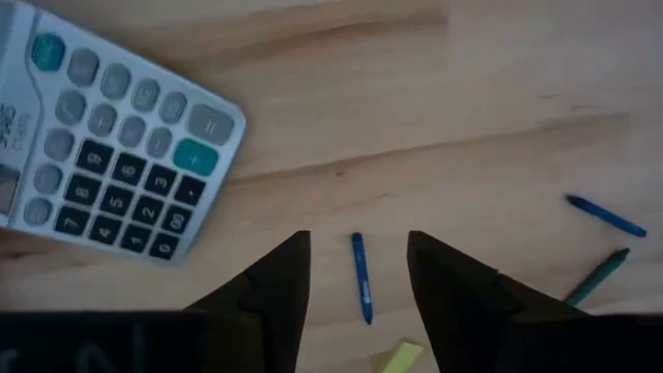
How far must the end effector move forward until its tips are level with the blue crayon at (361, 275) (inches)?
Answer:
around 4.9 in
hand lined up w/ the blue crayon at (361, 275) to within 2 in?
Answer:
no
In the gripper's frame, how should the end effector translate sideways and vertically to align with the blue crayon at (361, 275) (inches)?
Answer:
right 0.4 in and down 3.8 in
